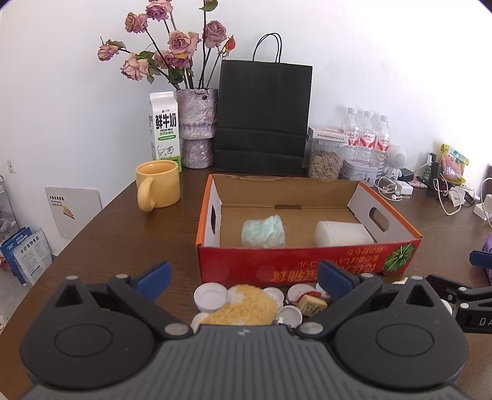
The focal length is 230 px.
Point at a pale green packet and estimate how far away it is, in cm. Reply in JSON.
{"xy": [263, 231], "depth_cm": 31.2}
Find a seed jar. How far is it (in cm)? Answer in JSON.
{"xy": [324, 158], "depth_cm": 62.6}
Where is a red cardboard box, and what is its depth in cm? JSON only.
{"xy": [307, 264], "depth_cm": 26.6}
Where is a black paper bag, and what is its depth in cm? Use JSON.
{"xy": [263, 116], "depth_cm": 59.7}
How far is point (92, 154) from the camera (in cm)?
79.1
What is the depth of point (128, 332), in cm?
5.3
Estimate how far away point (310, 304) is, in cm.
23.3
